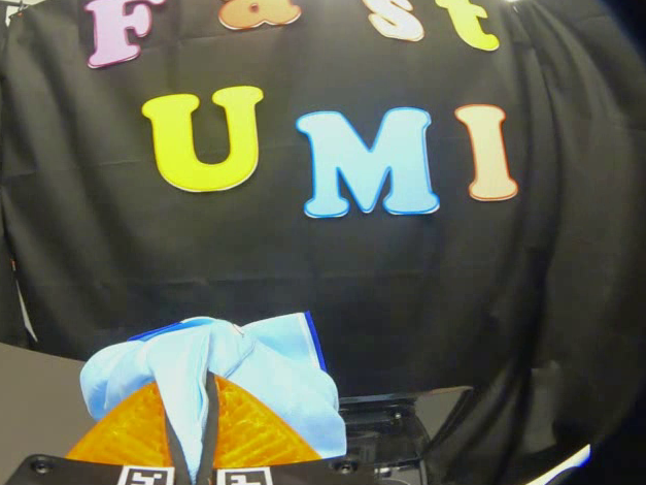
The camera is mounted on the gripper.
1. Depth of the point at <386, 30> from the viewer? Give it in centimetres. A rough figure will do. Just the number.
78
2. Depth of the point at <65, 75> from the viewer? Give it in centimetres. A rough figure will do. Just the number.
64
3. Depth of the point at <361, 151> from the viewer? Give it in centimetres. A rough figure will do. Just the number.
84
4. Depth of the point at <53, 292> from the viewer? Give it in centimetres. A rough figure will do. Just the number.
72
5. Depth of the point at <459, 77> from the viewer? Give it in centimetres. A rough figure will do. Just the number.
82
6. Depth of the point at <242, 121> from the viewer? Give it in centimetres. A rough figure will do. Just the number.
81
